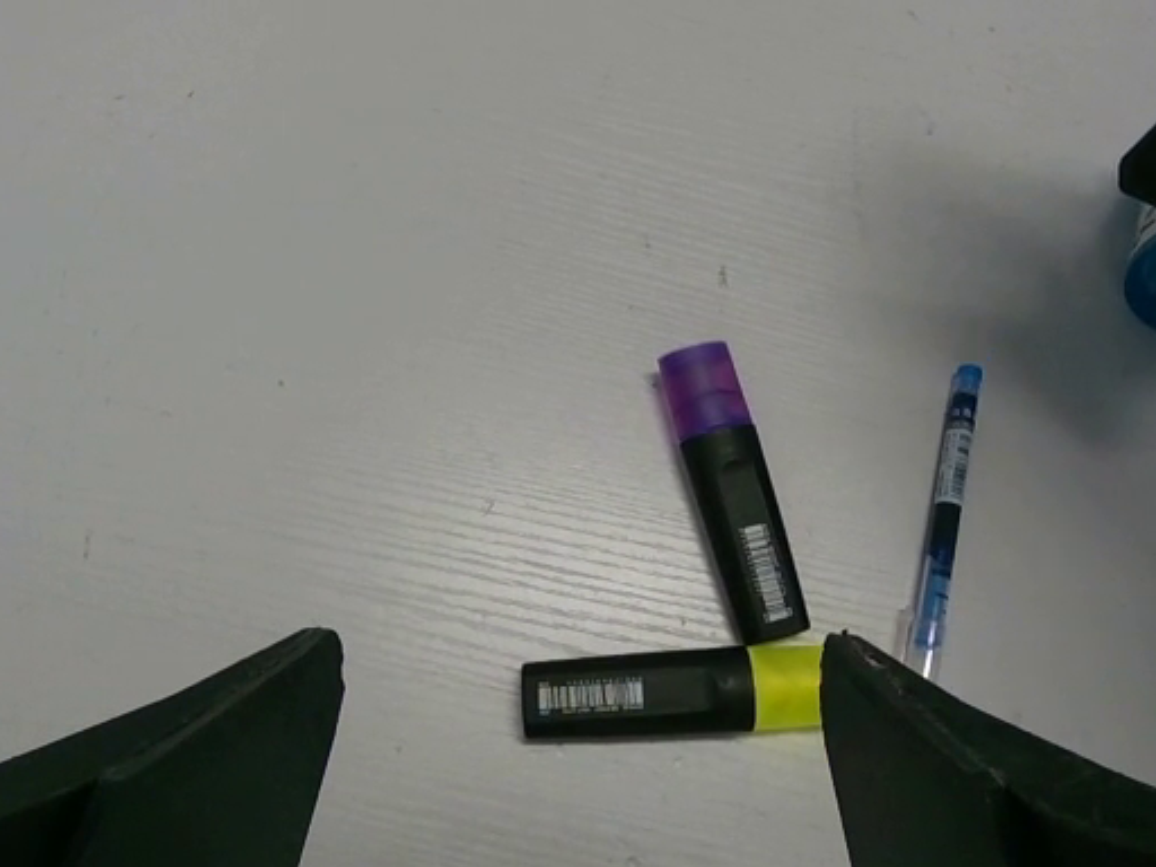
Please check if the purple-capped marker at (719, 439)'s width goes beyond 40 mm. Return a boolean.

False

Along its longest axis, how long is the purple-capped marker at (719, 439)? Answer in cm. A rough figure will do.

I'd put the purple-capped marker at (719, 439) at 10 cm.

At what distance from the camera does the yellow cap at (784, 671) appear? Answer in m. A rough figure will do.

The yellow cap at (784, 671) sits about 0.28 m away.

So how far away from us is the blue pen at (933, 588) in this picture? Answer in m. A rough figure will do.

It's roughly 0.31 m from the lens.

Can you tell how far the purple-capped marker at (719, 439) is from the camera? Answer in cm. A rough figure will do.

Looks like 30 cm.

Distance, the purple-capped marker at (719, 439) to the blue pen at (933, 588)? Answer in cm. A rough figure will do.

9 cm

